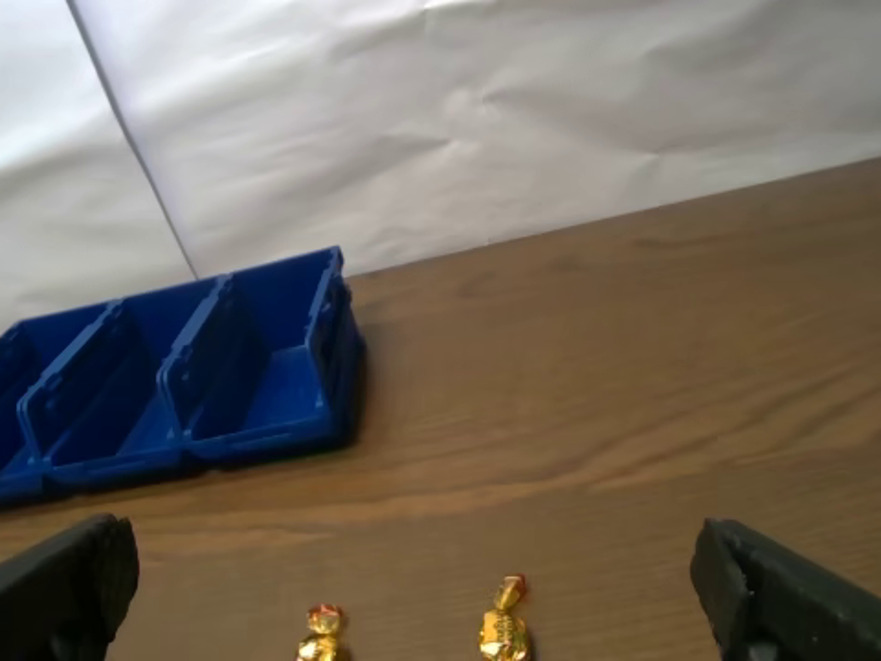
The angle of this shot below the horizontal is 30°.
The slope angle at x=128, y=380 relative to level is 89°.
